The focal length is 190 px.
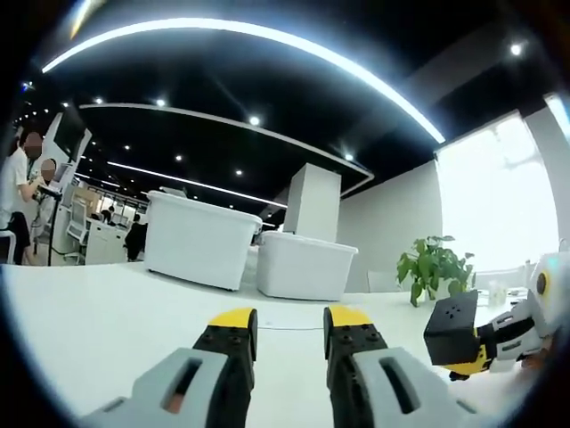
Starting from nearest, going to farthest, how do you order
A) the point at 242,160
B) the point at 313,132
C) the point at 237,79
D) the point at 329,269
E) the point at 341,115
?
the point at 329,269
the point at 237,79
the point at 341,115
the point at 313,132
the point at 242,160

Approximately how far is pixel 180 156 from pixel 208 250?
4.293 meters

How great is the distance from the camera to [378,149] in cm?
269.7

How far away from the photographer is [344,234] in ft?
13.858

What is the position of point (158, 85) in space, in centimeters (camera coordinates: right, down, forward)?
(-206.4, -204.4, 182.4)

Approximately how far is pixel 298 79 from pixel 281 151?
5.398ft

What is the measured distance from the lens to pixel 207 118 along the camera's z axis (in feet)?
8.027

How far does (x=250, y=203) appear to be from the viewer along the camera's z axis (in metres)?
5.739

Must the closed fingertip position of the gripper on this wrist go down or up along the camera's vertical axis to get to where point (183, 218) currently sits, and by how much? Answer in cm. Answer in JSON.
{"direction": "up", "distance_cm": 4.5}

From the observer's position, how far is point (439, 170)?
6.877ft

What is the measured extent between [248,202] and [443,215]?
5.086m

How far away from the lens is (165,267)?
53.2cm

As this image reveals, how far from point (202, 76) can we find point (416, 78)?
2.676 meters

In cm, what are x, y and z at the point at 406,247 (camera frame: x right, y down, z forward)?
(175.2, 47.0, 245.6)

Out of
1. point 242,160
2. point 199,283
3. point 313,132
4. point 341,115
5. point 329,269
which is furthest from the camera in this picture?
point 242,160

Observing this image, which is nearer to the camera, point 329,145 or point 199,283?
point 199,283

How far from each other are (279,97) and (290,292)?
2.408 m

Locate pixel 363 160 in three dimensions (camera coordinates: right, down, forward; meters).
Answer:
(1.287, -0.986, 3.077)

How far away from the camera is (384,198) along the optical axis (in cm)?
322.8

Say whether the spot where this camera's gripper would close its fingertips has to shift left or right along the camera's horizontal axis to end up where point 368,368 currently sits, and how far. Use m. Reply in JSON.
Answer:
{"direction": "right", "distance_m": 0.028}

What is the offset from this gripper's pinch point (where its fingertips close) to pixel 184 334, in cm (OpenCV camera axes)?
(-15.4, 12.3, 7.8)

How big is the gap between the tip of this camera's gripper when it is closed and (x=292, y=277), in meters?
0.587

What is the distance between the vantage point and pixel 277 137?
2816mm

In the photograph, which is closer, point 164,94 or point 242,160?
point 164,94

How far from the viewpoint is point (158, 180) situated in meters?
4.679

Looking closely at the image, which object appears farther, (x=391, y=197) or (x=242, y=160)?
(x=242, y=160)

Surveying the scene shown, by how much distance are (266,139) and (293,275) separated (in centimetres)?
295.9
